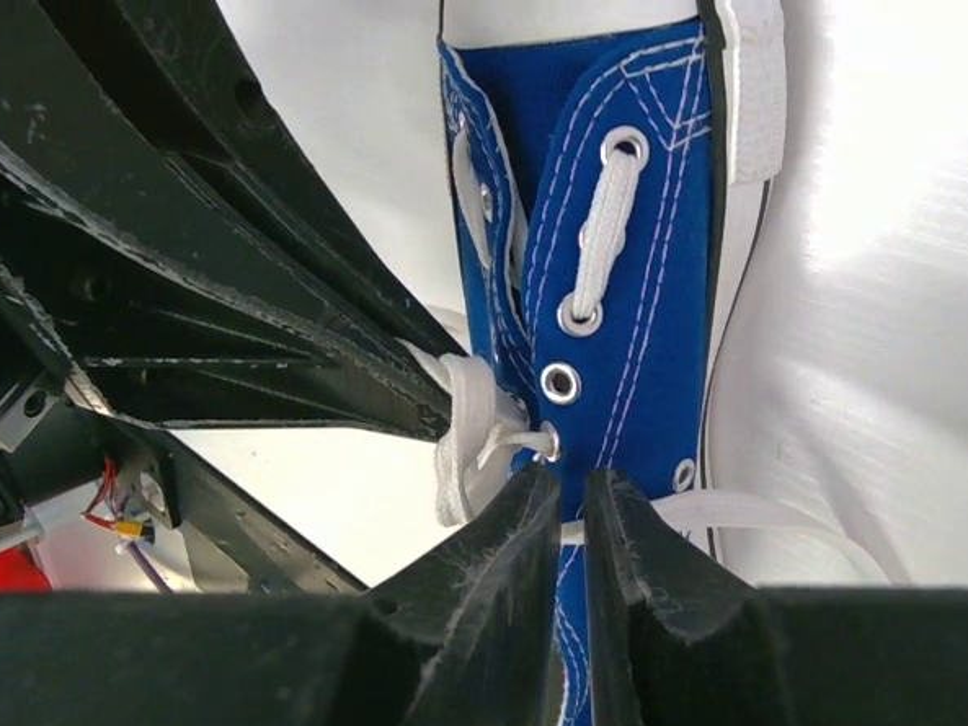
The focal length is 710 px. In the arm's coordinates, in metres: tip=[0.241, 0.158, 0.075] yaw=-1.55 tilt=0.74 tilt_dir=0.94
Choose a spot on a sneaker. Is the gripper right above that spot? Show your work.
Sneaker: pixel (614, 97)
Spot straight below the gripper: (601, 452)
Error right in the picture ≈ -0.006 m
Error up in the picture ≈ 0.073 m
Picture right, in the arm's axes = (cos(yaw), sin(yaw)) = (cos(-1.55), sin(-1.55)) = (0.021, -1.000)
Picture up, in the arm's axes = (-sin(yaw), cos(yaw)) = (1.000, 0.021)
Move = error right · picture right + error up · picture up = -0.006 · (0.021, -1.000) + 0.073 · (1.000, 0.021) = (0.073, 0.008) m
New position = tip + move = (0.241, 0.158) + (0.073, 0.008) = (0.314, 0.166) m
Distance to move = √(0.073² + 0.008²) = 0.073 m
Lined up (within 0.02 m)? 0.073 ≥ 0.02, so no
